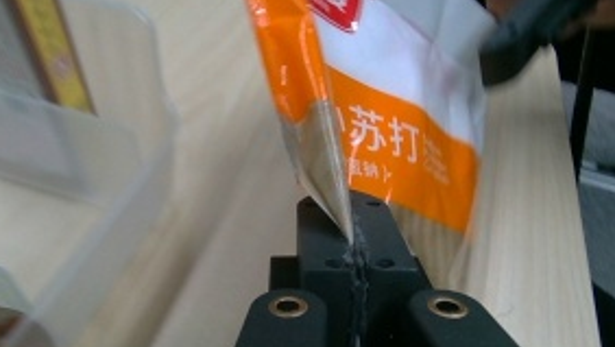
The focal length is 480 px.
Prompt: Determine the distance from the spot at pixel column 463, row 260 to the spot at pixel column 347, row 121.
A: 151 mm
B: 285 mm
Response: A

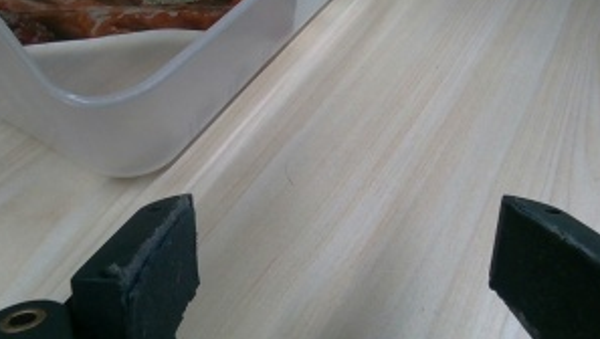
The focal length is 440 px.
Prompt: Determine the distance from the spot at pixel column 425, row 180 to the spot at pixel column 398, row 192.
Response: 14 mm

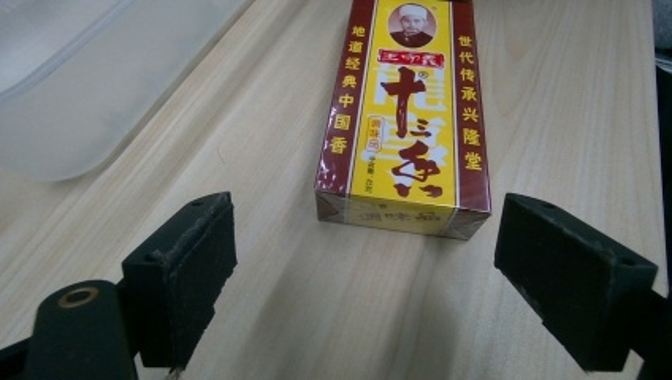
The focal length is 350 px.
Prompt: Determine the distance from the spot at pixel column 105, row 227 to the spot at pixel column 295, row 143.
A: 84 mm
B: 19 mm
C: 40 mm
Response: A

